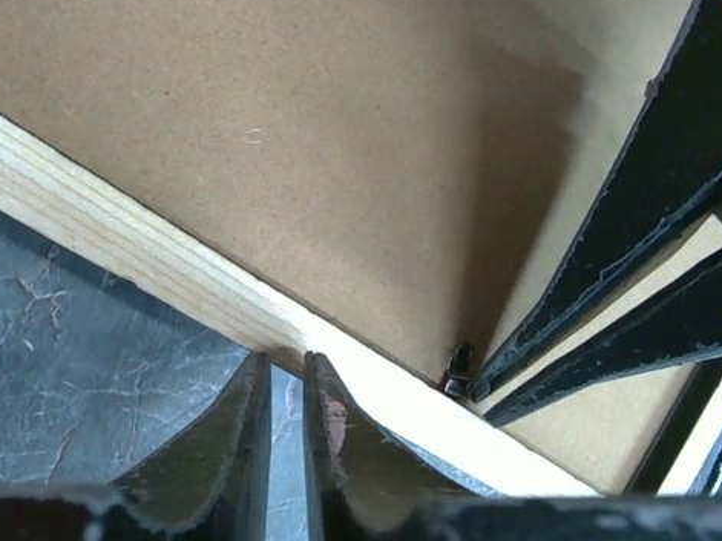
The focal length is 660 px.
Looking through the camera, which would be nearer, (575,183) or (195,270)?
(195,270)

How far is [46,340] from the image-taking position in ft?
0.458

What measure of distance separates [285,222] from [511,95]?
0.071 meters

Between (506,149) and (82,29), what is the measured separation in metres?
0.109

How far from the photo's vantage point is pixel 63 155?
12.5cm

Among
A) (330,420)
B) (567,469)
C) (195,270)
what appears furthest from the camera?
(567,469)

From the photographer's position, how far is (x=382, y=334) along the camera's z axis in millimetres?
173

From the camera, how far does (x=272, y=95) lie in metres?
0.145

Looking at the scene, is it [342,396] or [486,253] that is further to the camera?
[486,253]

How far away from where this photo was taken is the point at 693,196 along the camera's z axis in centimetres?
12.4

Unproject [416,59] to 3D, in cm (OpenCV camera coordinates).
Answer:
(1.3, -5.1, 16.2)

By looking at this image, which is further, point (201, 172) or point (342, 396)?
point (201, 172)

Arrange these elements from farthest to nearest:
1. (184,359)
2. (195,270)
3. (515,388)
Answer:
(515,388) > (184,359) > (195,270)

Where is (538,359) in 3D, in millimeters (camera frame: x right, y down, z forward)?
(43, 22, 166)

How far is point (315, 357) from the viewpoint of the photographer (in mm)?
142

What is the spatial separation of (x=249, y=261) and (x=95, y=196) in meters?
0.039

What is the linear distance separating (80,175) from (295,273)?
0.180 feet

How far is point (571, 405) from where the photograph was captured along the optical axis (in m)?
0.215

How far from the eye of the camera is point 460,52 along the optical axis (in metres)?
0.168

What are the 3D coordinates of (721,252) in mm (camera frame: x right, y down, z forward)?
(65, -3, 127)

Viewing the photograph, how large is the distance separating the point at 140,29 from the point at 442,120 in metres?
0.076

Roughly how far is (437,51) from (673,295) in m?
0.078

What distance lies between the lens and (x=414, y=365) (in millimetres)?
180
